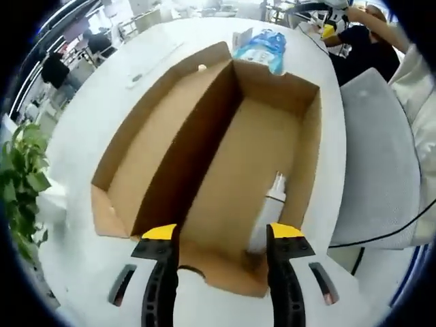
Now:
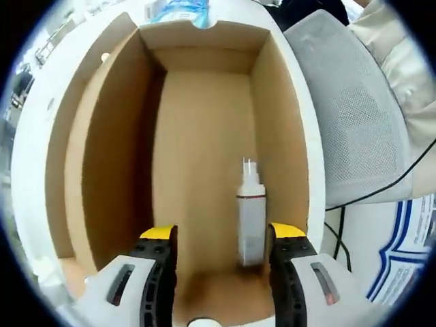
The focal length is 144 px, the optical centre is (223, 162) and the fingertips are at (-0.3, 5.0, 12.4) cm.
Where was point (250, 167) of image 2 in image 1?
[280, 179]
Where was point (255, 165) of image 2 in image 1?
[284, 179]
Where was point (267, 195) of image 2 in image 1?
[285, 202]
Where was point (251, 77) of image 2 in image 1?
[302, 118]
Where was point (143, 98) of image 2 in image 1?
[223, 110]
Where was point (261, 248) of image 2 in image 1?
[266, 242]
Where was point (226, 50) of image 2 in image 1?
[288, 94]
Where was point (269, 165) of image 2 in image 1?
[293, 181]
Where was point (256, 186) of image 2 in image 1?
[280, 193]
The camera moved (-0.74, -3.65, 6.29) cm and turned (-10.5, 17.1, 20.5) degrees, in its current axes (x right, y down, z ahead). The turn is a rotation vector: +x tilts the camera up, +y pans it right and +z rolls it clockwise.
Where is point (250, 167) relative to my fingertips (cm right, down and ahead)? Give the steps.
Same point in image 1: (280, 179)
Lens distortion: small
With the camera's turn undone = (280, 179) rotated by (10.5, -17.1, -20.5) degrees = (233, 140)
Disparity in y = 140 − 167 = -27 px
Pixels from centre = 140 − 162 = -22 px
Depth = (focal length × move down − pixels from centre × move ahead) ÷ disparity = (144 × (-3.65) − (-22) × 6.29) ÷ (-27) = (-525.6 − (-138.38)) ÷ (-27) = -387.22 ÷ (-27) = 14.3 cm
Right of the camera = (x − centre x) × depth ÷ focal length = (250 − 223) × 14.3 ÷ 144 = 2.7 cm
Down from the camera = (y − centre y) × depth ÷ focal length = (167 − 162) × 14.3 ÷ 144 = 0.5 cm
Offset = (right, down, depth) − fingertips = (2.7, 0.5, 14.3) − (-0.3, 5.0, 12.4) = (3.0, -4.5, 1.9) cm
Would the fingertips close on that exact spot? no
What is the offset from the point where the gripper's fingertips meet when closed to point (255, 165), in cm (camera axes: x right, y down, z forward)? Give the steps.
Same point in image 1: (284, 179)
Lens distortion: small
With the camera's turn undone = (284, 179) rotated by (10.5, -17.1, -20.5) degrees = (236, 139)
Disparity in y = 139 − 165 = -26 px
Pixels from centre = 139 − 162 = -23 px
Depth = (focal length × move down − pixels from centre × move ahead) ÷ disparity = (144 × (-3.65) − (-23) × 6.29) ÷ (-26) = (-525.6 − (-144.67)) ÷ (-26) = -380.93 ÷ (-26) = 14.7 cm
Right of the camera = (x − centre x) × depth ÷ focal length = (255 − 223) × 14.7 ÷ 144 = 3.3 cm
Down from the camera = (y − centre y) × depth ÷ focal length = (165 − 162) × 14.7 ÷ 144 = 0.3 cm
Offset = (right, down, depth) − fingertips = (3.3, 0.3, 14.7) − (-0.3, 5.0, 12.4) = (3.6, -4.7, 2.3) cm
Would the fingertips close on that exact spot? no
